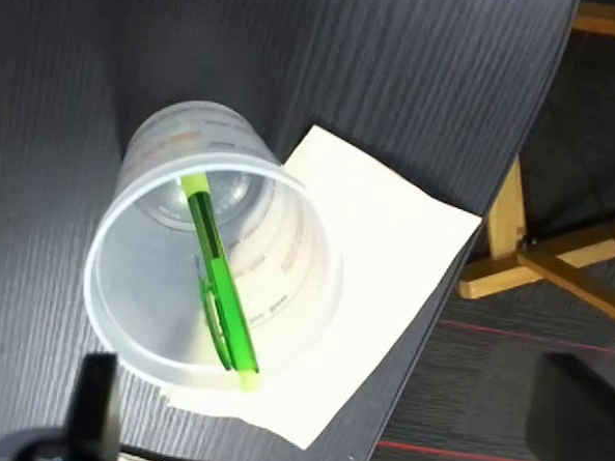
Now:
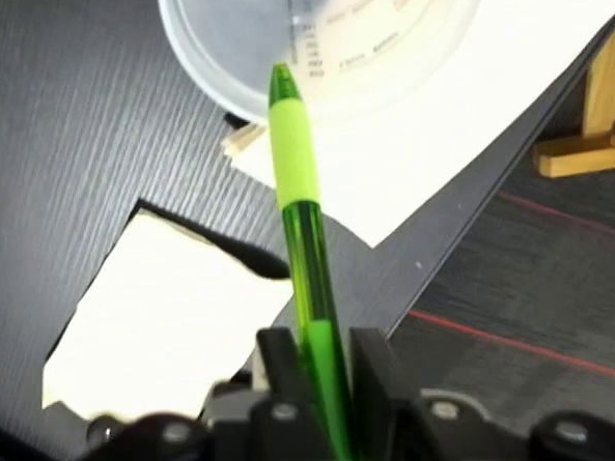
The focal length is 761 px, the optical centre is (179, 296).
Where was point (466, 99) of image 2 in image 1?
[360, 323]
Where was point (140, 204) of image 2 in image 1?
hidden
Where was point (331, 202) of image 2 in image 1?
[263, 418]
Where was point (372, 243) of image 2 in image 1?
[304, 447]
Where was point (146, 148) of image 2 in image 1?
hidden
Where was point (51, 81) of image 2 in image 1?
[3, 355]
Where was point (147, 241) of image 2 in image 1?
out of view
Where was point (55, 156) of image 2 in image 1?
[13, 414]
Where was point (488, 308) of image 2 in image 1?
[442, 425]
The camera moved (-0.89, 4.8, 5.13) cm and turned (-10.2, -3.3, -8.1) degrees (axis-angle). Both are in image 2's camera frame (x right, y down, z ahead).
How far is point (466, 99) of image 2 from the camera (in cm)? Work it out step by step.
Match in image 1: (360, 323)
Lens distortion: small
Corrected for the turn = (360, 323) rotated by (10.2, 3.3, 8.1) degrees = (412, 216)
Parallax in y = 216 - 99 = 117 px
Pixels from centre = 216 - 296 = -80 px
Depth = (focal length * move down - pixels from centre * move ahead) / parallax = (761 * 4.8 - (-80) * 5.13) / 117 = (3652.8 - (-410.4)) / 117 = 4063.2 / 117 = 34.7 cm
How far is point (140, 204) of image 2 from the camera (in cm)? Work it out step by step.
Match in image 1: hidden, so can't triangulate
Depth ~ 40.1 cm
